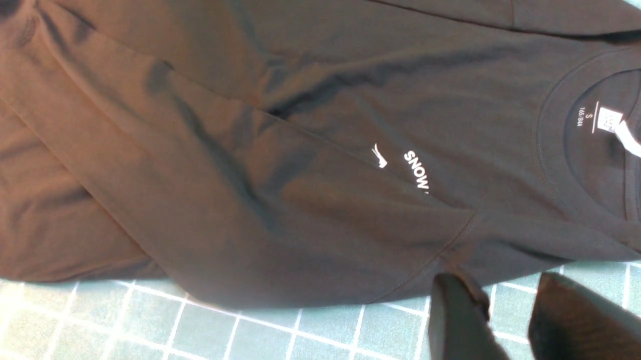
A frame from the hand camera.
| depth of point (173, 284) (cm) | 38.3 |
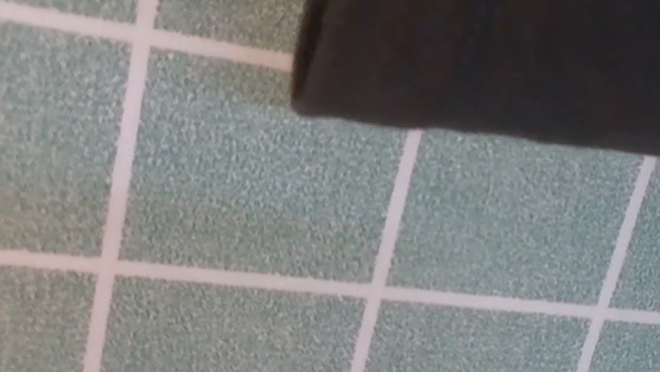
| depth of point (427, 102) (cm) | 18.4 |
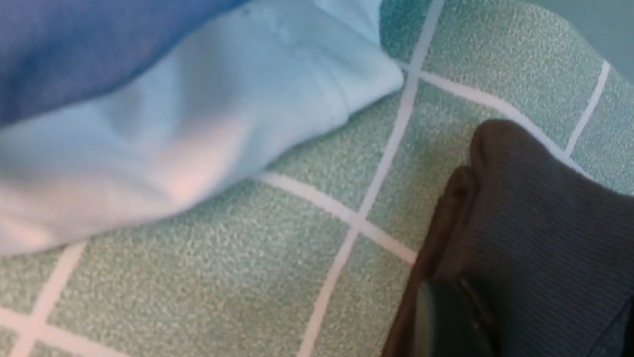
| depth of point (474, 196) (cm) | 14.3 |
